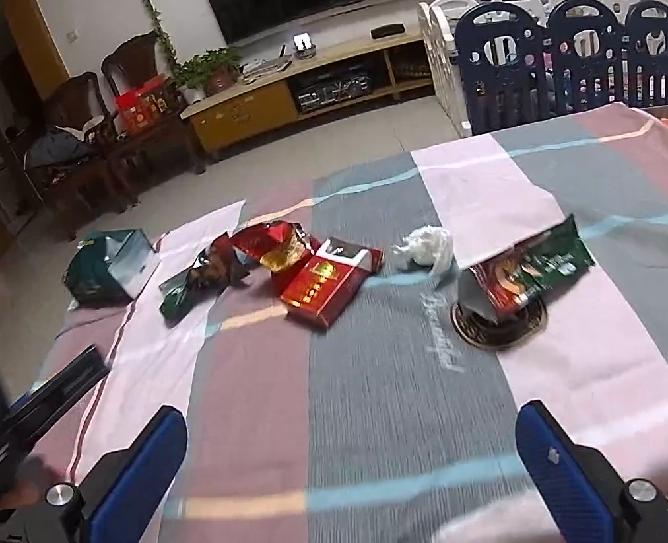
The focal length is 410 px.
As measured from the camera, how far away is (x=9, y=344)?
183.8cm

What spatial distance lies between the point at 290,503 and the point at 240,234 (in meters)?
0.28

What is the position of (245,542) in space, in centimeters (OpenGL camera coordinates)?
(-6.6, -19.1, -23.8)

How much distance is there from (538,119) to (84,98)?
115.52 inches

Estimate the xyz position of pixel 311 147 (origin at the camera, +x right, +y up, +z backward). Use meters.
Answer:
(-0.126, 0.666, -2.119)

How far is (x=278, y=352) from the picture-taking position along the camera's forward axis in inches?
14.75

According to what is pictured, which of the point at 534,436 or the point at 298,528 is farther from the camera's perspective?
the point at 298,528

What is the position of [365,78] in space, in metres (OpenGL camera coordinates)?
(0.171, 1.129, -2.184)

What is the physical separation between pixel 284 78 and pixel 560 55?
1473 mm

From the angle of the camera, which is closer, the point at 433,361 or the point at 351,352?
the point at 433,361

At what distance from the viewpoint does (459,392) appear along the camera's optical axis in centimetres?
28.2

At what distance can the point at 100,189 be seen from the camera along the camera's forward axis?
266.9cm

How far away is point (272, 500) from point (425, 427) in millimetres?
124

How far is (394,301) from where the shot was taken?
0.38 metres

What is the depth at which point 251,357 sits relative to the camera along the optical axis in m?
0.38

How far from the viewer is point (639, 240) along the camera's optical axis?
324mm

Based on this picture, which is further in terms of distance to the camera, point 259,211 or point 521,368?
point 259,211

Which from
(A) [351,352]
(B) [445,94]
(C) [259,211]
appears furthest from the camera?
(B) [445,94]

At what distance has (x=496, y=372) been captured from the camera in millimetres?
283

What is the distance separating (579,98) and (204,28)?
2266 mm

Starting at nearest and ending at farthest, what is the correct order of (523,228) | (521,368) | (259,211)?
(521,368), (523,228), (259,211)

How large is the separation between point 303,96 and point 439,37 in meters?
1.00

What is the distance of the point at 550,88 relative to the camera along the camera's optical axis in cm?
134.4
